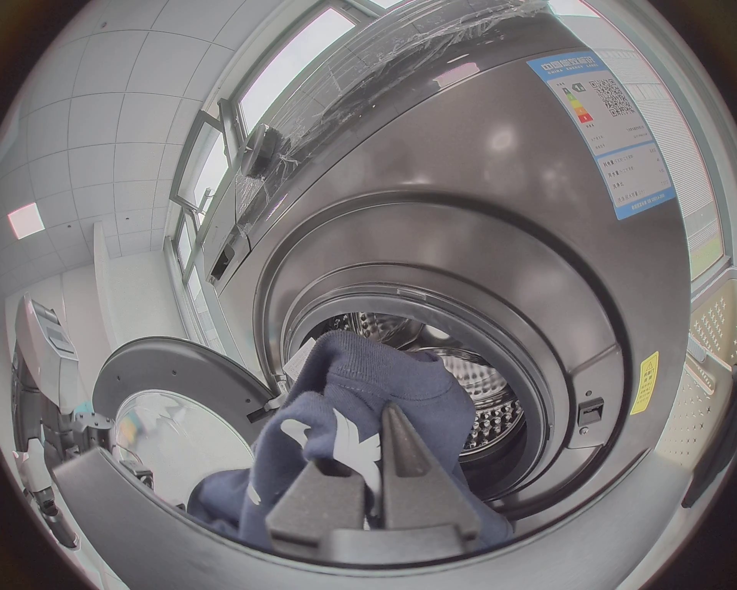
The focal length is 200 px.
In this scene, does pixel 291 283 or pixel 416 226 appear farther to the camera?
pixel 291 283

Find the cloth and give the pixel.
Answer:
[361,384]

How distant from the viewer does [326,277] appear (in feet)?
0.610

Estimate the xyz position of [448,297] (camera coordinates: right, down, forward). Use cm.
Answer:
(5.4, 0.2, 13.1)

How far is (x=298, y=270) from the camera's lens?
20.1 centimetres

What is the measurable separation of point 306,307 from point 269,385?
0.206 metres

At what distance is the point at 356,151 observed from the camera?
0.407 ft

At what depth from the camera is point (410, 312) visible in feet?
0.468

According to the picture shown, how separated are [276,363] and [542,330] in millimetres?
323

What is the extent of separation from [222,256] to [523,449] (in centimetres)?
45.5

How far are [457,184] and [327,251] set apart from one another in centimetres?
11.8

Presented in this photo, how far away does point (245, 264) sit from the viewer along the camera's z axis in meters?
0.238

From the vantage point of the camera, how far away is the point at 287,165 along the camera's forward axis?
0.153 m

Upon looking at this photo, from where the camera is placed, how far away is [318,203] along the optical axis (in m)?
0.154

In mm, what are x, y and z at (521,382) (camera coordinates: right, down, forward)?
(106, 62, 112)

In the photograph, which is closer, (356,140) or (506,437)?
(356,140)

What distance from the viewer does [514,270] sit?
0.341 feet

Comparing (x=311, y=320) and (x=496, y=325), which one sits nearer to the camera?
(x=496, y=325)
